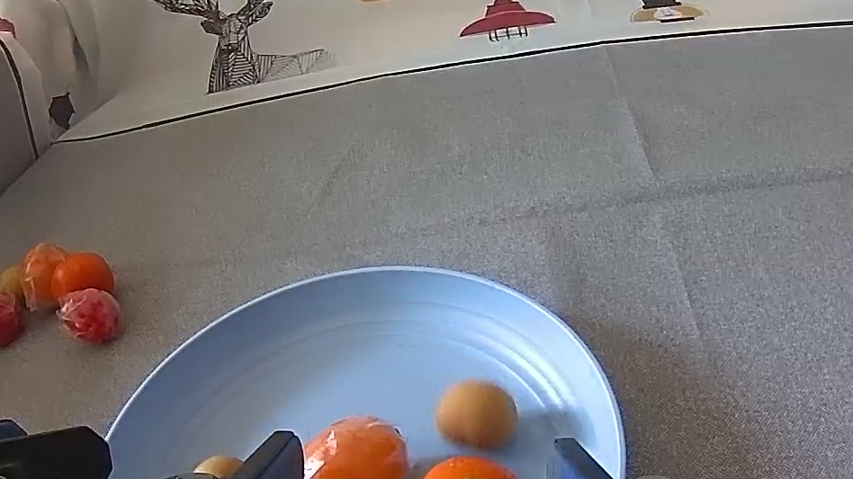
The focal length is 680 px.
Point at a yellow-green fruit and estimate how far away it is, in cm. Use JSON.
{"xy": [474, 412], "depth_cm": 23.8}
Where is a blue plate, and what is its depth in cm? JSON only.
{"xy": [319, 351], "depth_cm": 29.6}
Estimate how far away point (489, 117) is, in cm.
43.5
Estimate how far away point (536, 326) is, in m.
0.257
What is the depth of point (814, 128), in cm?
35.4
